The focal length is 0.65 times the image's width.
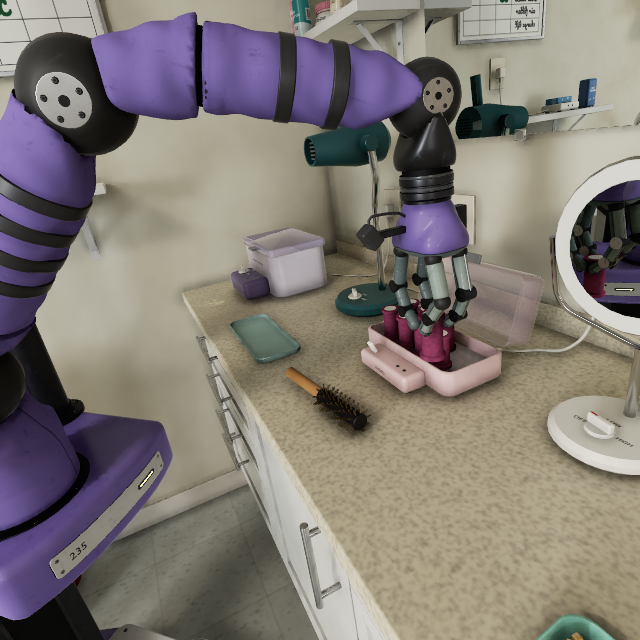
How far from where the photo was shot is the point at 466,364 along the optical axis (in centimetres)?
70.8

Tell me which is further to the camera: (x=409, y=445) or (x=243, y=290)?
(x=243, y=290)

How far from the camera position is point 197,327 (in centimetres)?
148.5

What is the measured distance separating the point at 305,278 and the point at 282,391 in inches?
20.29

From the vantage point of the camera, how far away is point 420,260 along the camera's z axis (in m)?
0.55

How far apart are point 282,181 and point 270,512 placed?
1044 millimetres

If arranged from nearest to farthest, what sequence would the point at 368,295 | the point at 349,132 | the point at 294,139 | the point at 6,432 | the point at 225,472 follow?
the point at 6,432 → the point at 349,132 → the point at 368,295 → the point at 294,139 → the point at 225,472

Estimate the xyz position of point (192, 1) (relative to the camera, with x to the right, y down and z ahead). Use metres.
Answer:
(-0.357, -0.891, 1.196)

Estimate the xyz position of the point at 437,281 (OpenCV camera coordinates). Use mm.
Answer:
(130, -43, 472)

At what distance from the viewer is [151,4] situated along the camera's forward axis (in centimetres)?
115.8

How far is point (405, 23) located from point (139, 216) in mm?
890

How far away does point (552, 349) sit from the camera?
2.489 ft

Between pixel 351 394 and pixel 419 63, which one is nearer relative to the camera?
pixel 419 63

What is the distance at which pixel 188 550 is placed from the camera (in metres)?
1.51

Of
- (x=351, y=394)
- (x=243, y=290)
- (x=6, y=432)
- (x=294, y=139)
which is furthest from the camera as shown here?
(x=294, y=139)

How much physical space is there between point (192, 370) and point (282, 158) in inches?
31.44

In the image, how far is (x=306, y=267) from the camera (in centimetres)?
120.7

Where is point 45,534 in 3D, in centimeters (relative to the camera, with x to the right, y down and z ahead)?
(-32.7, 25.5, 50.9)

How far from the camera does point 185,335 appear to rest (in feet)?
4.84

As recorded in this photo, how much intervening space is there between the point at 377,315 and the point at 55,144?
0.75 metres

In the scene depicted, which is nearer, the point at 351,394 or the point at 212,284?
the point at 351,394

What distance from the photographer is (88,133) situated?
37.1 cm

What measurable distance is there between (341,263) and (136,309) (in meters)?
0.69
